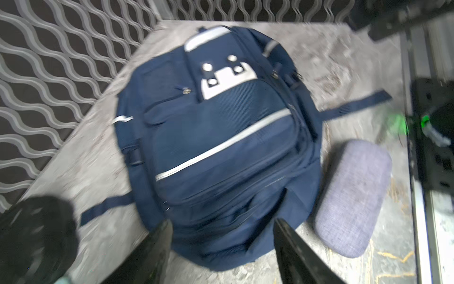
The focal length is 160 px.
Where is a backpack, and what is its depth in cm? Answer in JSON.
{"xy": [218, 120], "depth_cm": 26.8}
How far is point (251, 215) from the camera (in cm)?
21.0
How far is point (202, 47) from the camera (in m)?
0.370
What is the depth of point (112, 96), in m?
0.460
